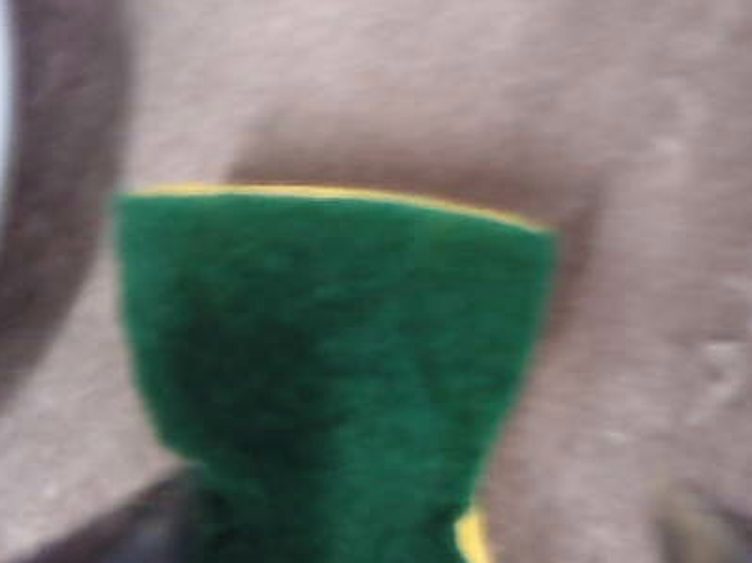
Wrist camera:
Is the gripper currently to the right of the sponge at (330, 386), so that it must move left? Yes or no? Yes.
Up or down from the gripper's aim in the wrist cam: how far to the sponge at (330, 386)? I need it in cm. Positive means up. 1.9
